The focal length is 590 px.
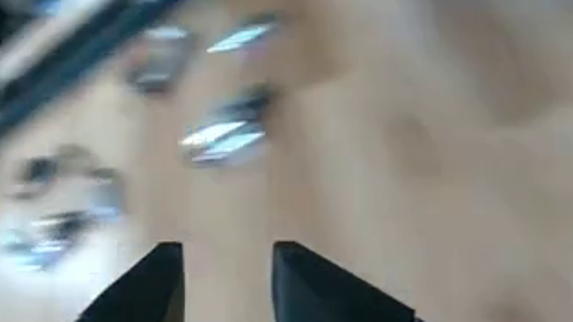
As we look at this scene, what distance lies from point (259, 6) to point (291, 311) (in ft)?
1.46

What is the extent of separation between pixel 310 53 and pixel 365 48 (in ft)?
0.15

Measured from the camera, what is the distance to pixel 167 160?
0.48m

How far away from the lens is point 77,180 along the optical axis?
535mm

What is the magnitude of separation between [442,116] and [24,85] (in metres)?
0.51

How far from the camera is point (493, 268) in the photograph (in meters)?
0.30

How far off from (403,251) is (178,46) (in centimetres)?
31.5

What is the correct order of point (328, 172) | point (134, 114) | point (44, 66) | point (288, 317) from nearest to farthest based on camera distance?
point (288, 317), point (328, 172), point (134, 114), point (44, 66)

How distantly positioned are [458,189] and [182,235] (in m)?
0.19

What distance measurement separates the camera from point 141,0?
1.954 feet

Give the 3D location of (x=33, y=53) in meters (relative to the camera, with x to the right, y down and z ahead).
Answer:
(-0.322, -0.138, 0.717)

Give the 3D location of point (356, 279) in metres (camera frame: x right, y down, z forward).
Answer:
(0.010, 0.018, 0.092)

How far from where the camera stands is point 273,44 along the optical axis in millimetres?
472

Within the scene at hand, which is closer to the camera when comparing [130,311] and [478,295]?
[130,311]

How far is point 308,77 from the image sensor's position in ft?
1.42

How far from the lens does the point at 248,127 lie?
0.43 m

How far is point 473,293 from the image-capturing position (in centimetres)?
29.9

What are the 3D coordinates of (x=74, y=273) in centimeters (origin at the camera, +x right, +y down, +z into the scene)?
(-17.6, 9.4, 47.1)

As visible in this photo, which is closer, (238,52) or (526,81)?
(526,81)

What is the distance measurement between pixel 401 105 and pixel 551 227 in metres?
0.12

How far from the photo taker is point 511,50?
355mm

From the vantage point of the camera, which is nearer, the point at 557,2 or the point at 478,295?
the point at 478,295

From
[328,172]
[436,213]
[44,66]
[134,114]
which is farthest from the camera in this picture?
[44,66]
